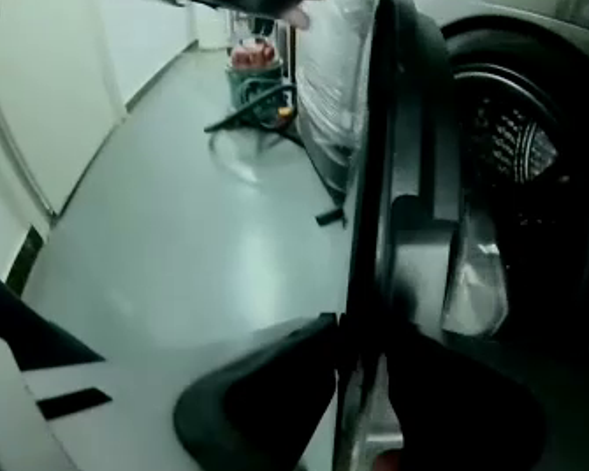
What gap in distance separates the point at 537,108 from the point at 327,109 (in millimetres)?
752

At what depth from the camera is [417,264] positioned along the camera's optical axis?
0.09 meters

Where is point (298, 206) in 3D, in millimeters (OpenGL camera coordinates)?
(12, 112, -1044)

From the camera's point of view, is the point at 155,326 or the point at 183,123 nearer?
the point at 155,326

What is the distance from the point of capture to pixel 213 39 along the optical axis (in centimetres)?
297.2

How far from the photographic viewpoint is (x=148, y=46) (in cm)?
208.7

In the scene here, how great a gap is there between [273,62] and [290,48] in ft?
0.77

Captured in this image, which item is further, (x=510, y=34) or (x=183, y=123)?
(x=183, y=123)

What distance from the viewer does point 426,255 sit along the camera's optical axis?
0.09 meters

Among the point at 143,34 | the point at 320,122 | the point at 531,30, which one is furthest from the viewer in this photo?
the point at 143,34

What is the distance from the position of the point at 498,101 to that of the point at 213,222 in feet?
3.27

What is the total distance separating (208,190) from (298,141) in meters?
0.51

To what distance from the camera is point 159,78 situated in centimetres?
235.6

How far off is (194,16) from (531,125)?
161.04 inches

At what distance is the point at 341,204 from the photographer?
97.9 centimetres

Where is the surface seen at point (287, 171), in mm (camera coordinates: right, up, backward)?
(-37, 288, -1193)

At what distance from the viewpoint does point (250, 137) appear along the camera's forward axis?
1416 mm

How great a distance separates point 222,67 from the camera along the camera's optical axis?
7.827ft

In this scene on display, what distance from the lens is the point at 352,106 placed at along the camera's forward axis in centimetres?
73.2

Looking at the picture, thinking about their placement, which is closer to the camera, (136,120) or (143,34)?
(136,120)

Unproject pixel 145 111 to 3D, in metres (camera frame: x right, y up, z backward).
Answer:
(-1.162, 0.870, -1.824)

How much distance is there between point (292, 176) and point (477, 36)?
1009 millimetres

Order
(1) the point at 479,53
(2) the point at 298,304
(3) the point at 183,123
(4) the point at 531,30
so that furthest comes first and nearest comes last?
1. (3) the point at 183,123
2. (2) the point at 298,304
3. (1) the point at 479,53
4. (4) the point at 531,30
